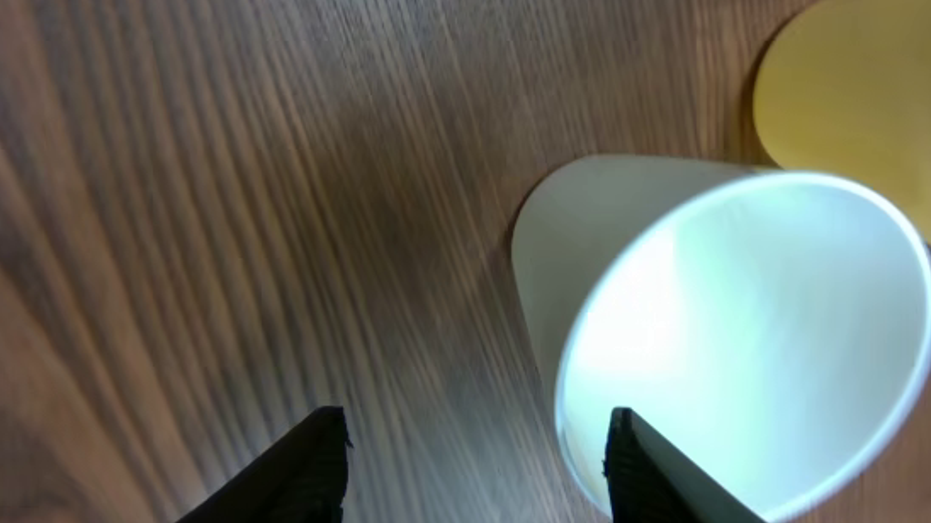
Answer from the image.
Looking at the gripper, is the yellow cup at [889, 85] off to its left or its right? right
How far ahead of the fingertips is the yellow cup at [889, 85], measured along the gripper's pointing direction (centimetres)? 4.9 cm
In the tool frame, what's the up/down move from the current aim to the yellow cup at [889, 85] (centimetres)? up: 5.0 cm
